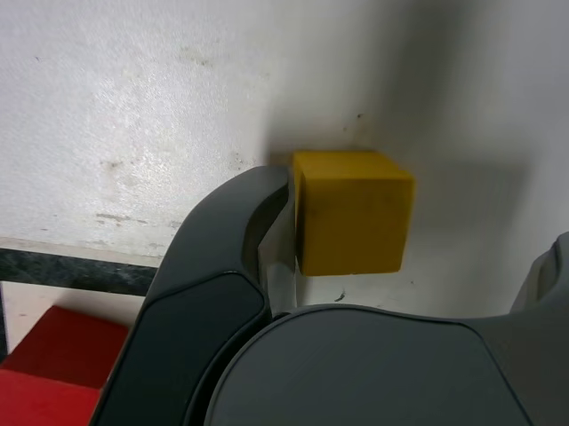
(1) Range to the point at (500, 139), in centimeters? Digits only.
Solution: 16.1
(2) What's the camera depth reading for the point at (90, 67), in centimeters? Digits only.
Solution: 13.4
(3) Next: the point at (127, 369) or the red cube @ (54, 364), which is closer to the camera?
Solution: point at (127, 369)
